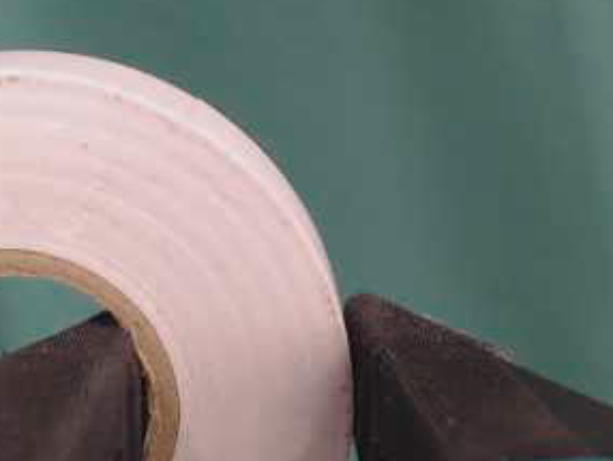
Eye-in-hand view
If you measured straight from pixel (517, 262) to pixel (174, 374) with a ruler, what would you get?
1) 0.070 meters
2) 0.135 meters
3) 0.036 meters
2)

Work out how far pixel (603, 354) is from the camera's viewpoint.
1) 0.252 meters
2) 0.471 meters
1)

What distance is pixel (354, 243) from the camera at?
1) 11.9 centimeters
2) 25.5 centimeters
2)

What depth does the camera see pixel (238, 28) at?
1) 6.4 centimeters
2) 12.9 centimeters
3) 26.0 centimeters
3)

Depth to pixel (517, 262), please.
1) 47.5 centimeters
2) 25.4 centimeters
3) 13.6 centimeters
2)

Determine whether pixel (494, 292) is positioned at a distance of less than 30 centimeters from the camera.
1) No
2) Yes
2)

